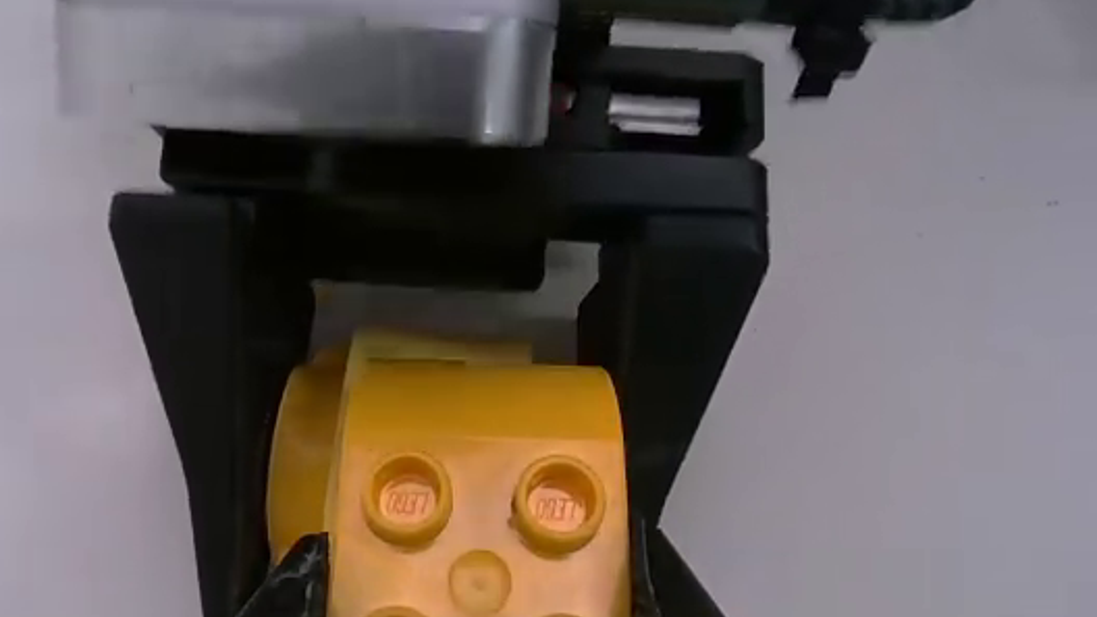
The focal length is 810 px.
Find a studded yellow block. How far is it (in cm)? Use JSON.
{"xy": [466, 495], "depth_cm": 9.0}
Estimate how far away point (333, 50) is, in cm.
7.3
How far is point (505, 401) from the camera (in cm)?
9.7
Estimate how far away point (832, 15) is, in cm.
9.9
